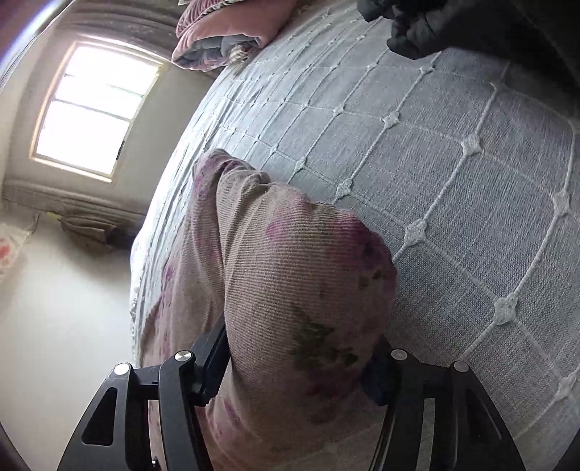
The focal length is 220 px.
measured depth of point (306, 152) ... 22.9 centimeters.
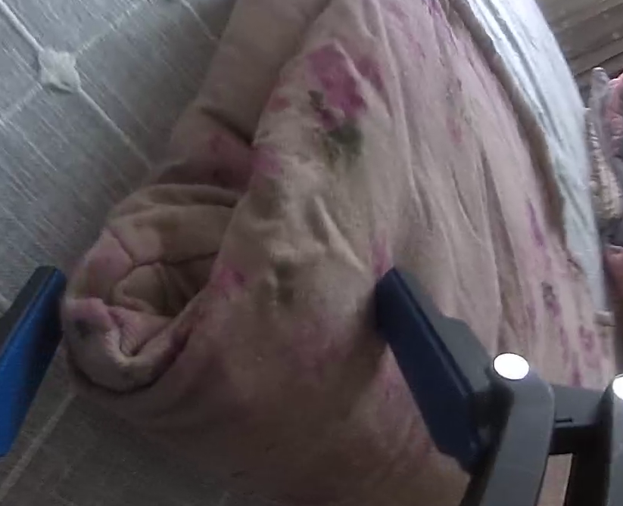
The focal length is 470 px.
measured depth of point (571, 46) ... 198.0 centimeters.
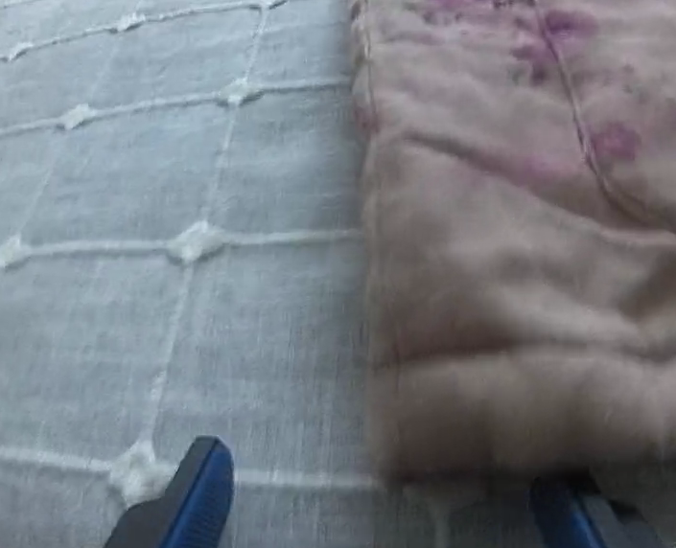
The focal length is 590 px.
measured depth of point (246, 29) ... 24.0 centimeters.
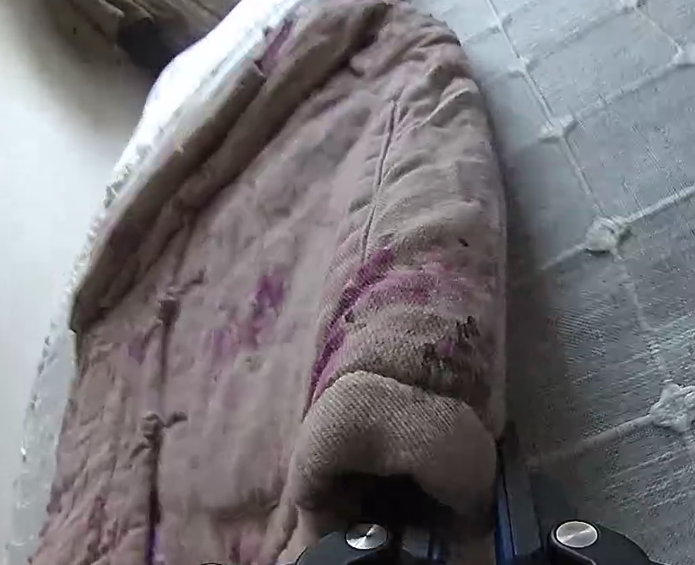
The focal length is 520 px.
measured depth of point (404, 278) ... 13.5 centimeters.
